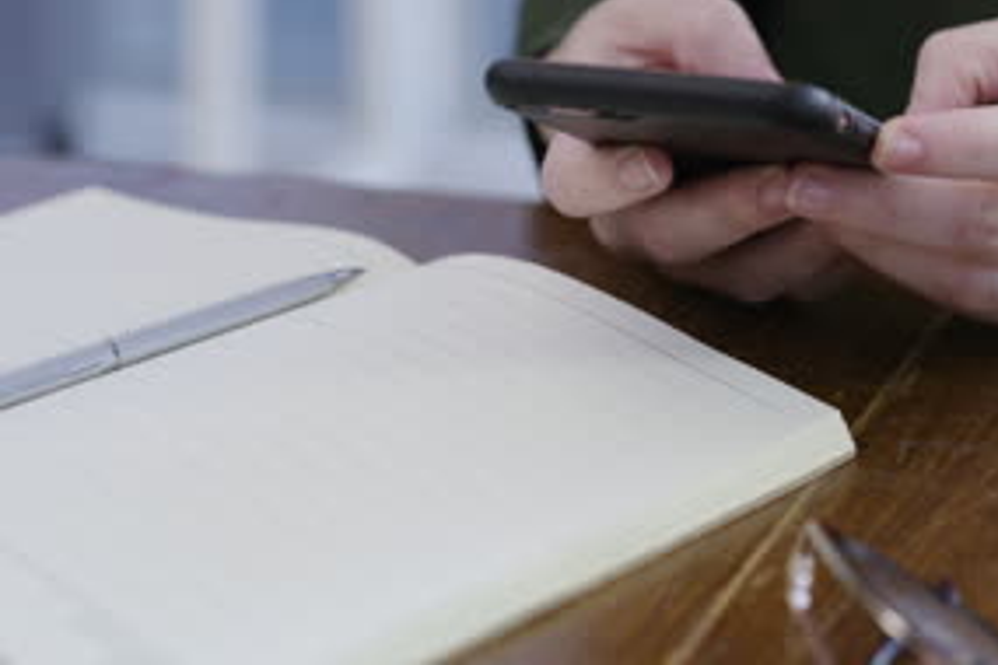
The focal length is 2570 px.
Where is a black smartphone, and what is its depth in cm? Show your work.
Position in the image: (688, 113)
Edges: (484, 82), (873, 138)
Span in the image = √((873 - 484)² + (138 - 82)²) = 393 px
Real span ≈ 11.5 cm
Distance = focal length · real span / span in the image = 2570 · 11.5 / 393 = 75.2 cm
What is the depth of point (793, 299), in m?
0.88
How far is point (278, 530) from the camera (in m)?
0.67
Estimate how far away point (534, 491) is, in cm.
69.1
